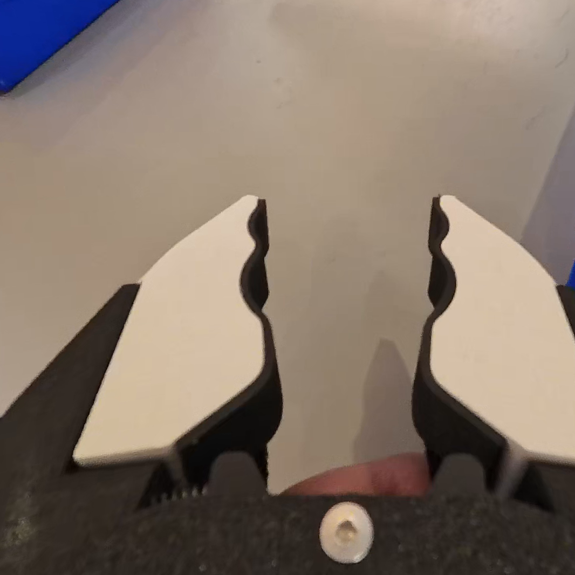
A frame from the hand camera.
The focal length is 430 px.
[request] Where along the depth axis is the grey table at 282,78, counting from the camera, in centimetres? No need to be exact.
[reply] Around 30 centimetres.
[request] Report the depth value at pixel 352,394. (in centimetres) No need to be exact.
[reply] That's 19 centimetres.
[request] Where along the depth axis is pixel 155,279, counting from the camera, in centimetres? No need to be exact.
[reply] About 10 centimetres from the camera.
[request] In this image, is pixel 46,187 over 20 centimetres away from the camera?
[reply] yes
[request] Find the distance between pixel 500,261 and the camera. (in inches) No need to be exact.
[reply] It's 4 inches away.
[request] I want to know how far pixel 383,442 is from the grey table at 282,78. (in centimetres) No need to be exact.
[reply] They're about 25 centimetres apart.
